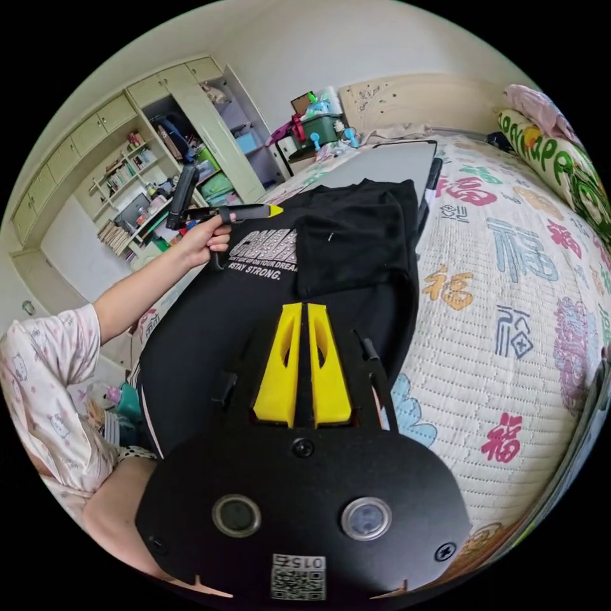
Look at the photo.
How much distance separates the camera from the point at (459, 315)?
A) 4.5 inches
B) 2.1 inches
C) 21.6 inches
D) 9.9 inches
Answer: D)
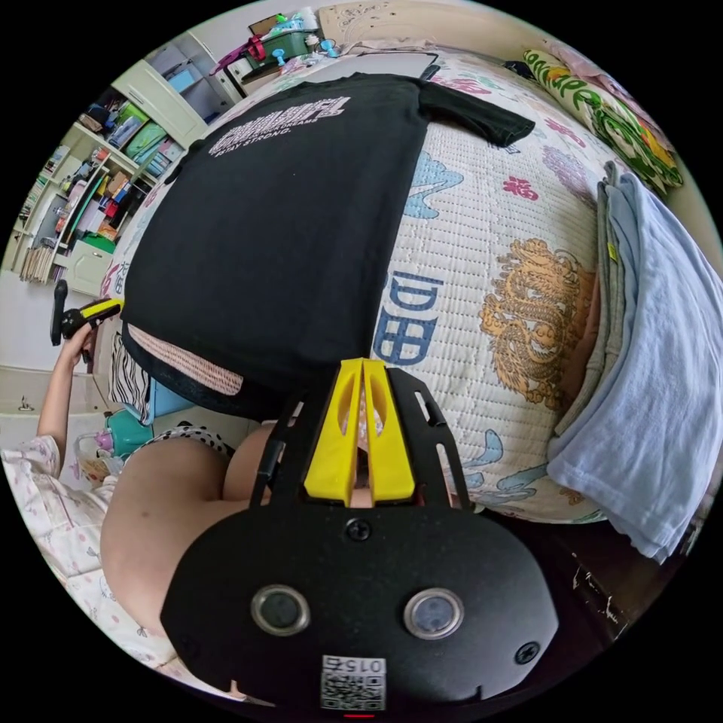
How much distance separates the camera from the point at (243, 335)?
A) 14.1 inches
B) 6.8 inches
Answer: A)
